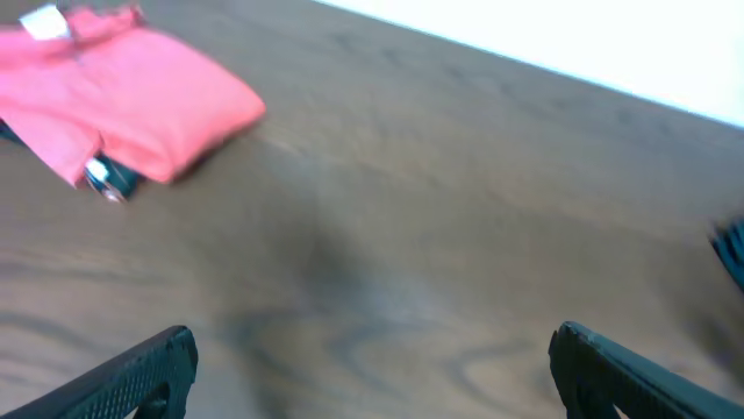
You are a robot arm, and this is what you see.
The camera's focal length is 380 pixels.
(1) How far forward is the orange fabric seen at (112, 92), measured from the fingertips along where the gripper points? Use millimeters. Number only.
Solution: 290
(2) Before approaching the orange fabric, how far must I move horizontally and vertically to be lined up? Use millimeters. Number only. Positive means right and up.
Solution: -246, 17
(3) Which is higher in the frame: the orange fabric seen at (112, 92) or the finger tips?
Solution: the orange fabric seen at (112, 92)
